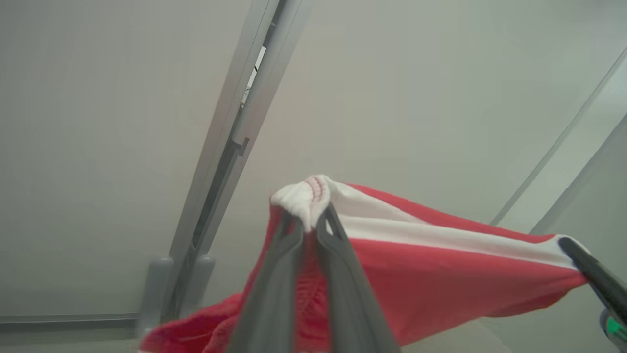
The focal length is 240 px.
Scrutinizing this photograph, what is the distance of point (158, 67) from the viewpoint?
0.274 metres

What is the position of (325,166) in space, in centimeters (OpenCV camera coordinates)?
(2.5, -0.8, 45.8)

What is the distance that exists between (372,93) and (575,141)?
0.894 m

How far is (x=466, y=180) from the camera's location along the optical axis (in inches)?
27.12

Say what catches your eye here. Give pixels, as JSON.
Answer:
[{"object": "garment", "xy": [440, 274]}]

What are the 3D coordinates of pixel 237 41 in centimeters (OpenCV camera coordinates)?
(-9.3, -16.1, 29.7)

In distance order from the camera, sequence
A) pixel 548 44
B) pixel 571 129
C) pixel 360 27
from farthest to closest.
1. pixel 571 129
2. pixel 548 44
3. pixel 360 27

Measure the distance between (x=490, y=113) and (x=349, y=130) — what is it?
41.1cm

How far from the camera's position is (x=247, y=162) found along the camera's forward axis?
1.282ft

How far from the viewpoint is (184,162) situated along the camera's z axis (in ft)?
1.116

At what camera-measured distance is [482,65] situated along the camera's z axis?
1.660 feet

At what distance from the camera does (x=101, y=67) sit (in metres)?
0.252

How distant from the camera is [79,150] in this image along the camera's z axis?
0.278m

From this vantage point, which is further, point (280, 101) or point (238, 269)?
point (238, 269)

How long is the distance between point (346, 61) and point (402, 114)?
172 millimetres

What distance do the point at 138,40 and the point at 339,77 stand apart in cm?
26.8

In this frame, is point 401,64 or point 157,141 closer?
point 157,141

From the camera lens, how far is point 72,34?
0.748 ft
